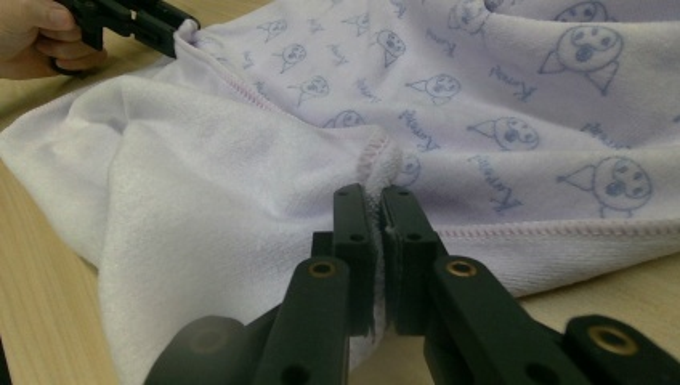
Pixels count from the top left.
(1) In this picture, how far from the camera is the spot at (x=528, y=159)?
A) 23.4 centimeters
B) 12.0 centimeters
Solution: B
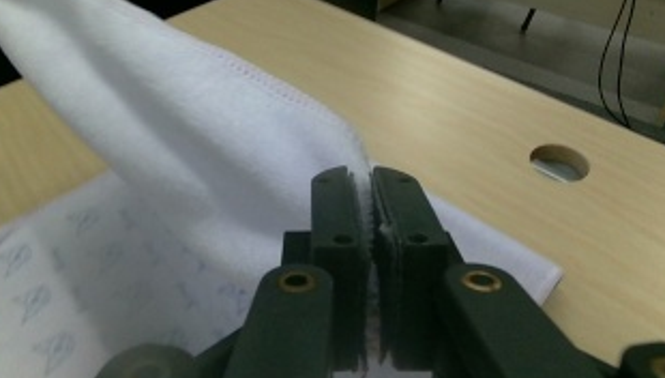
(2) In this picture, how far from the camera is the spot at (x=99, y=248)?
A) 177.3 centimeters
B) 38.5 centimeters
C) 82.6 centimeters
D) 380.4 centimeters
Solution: B
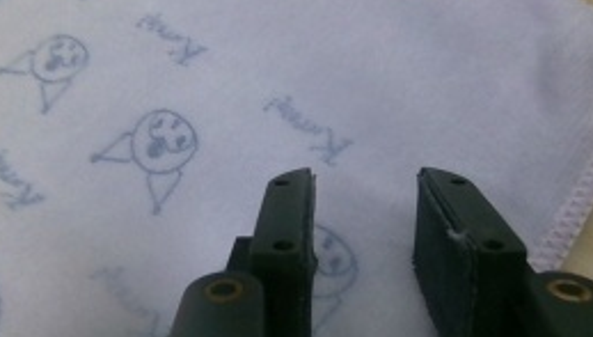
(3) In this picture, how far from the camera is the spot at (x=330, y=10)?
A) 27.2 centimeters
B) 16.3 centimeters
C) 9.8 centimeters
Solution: B
